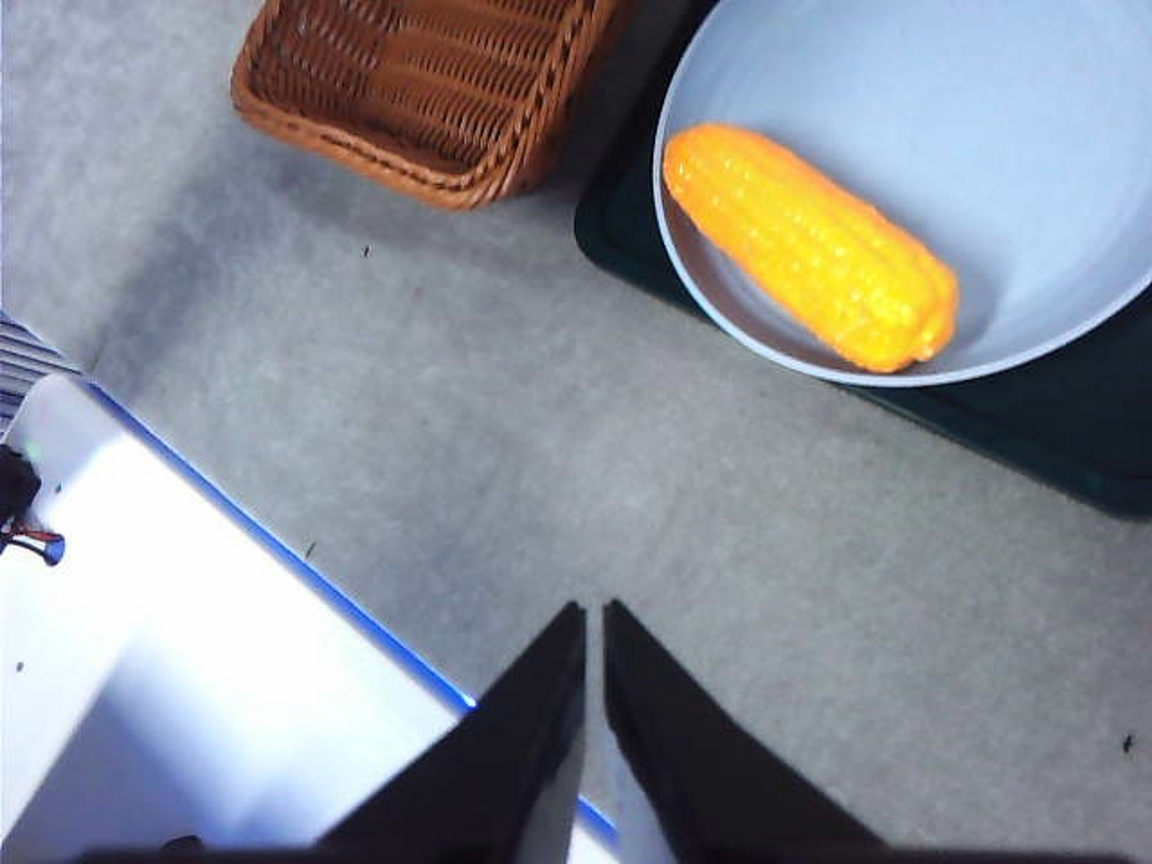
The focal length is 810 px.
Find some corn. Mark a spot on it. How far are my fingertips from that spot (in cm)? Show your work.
Where the fingertips would meet: pixel (596, 624), depth ≈ 12.3 cm
Corn: pixel (810, 247), depth ≈ 28.9 cm
Ahead = object depth − fingertip depth = 28.9 − 12.3 = 16.6 cm
Right of the fingertips ≈ 7.7 cm
Down from the fingertips ≈ -9.4 cm
Straight-line distance = √(ahead² + right² + down²) = √(16.6² + 7.7² + (-9.4)²) = 20.6 cm
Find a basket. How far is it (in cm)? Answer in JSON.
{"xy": [423, 80], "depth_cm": 43.5}
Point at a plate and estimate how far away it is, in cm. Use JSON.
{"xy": [1008, 110], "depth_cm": 30.6}
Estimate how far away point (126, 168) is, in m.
0.54
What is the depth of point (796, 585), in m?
0.31
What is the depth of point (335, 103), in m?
0.45
